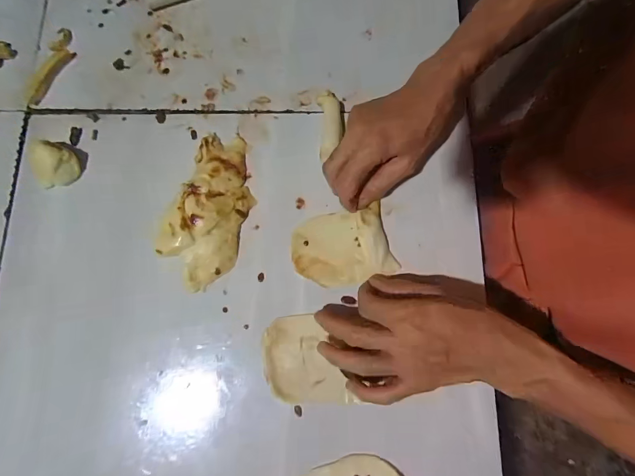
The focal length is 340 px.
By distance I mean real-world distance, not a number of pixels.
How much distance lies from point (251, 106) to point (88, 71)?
0.623 feet

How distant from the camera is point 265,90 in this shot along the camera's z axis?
38.3 centimetres

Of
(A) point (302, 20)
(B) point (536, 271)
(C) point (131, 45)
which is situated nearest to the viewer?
(B) point (536, 271)

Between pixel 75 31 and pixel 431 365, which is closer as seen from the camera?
pixel 431 365

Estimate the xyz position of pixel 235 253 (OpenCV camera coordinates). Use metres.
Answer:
(-0.084, 0.016, 0.342)

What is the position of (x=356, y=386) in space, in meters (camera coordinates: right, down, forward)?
(0.034, 0.129, 0.292)

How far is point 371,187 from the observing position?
0.321 metres

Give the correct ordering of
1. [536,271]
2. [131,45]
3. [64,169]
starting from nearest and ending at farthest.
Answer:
[536,271]
[64,169]
[131,45]

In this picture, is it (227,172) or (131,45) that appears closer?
(227,172)

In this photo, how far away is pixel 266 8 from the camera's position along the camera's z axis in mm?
419

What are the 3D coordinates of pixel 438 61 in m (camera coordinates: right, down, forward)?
(0.111, -0.162, 0.307)

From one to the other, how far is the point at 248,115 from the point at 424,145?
197 millimetres

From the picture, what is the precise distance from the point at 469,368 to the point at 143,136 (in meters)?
0.397

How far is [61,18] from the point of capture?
1.298ft

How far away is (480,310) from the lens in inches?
10.44

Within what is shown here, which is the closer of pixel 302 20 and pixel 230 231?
pixel 230 231

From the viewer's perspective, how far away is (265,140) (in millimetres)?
372

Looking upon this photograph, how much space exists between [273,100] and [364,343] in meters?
0.278

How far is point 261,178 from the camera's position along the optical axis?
36.1 centimetres

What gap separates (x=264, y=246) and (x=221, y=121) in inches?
5.93

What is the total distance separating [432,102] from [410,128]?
29mm

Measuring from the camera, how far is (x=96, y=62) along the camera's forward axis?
1.256 feet

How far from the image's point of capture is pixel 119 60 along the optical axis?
14.97 inches
